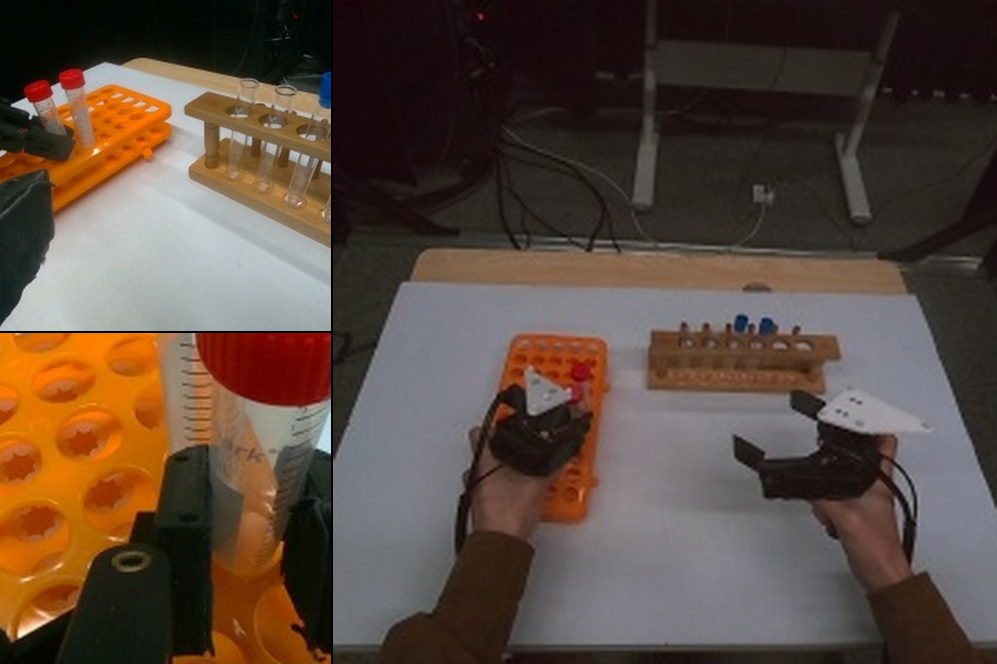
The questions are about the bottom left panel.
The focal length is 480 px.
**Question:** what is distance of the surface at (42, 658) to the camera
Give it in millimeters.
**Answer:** Roughly 70 mm.

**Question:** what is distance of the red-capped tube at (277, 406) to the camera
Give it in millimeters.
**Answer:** Roughly 48 mm.

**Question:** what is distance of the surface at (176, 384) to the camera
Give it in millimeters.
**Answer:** Roughly 78 mm.

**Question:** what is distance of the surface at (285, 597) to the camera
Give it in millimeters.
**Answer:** Roughly 90 mm.

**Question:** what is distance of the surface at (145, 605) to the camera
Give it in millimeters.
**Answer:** Roughly 62 mm.

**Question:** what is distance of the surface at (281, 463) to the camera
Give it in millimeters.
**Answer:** Roughly 63 mm.

